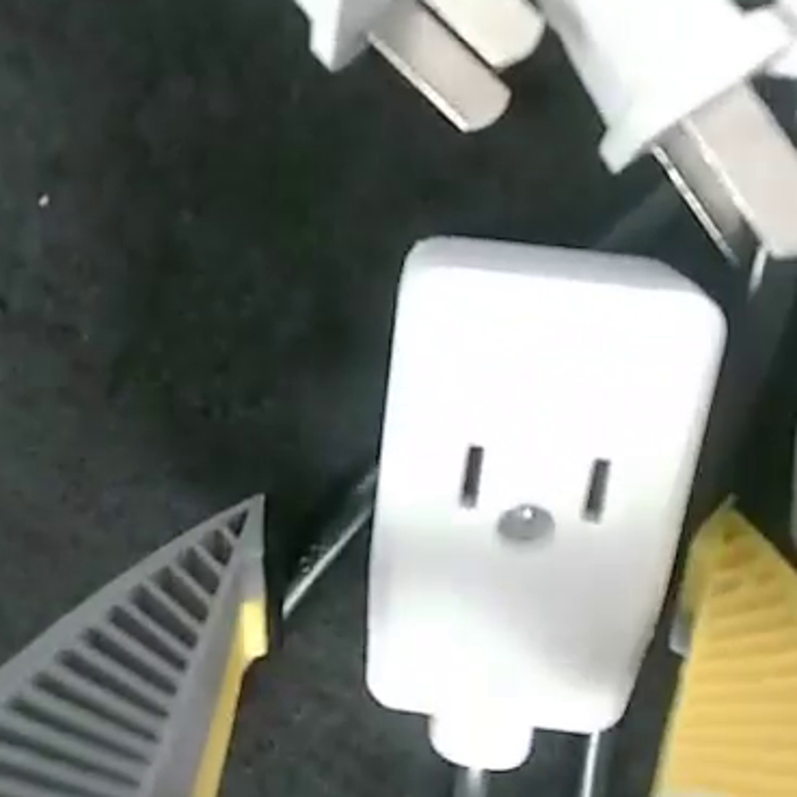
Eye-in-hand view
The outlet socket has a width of 1.4 inches.
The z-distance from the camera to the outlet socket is 4.3 inches.
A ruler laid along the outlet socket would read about 2.6 inches.
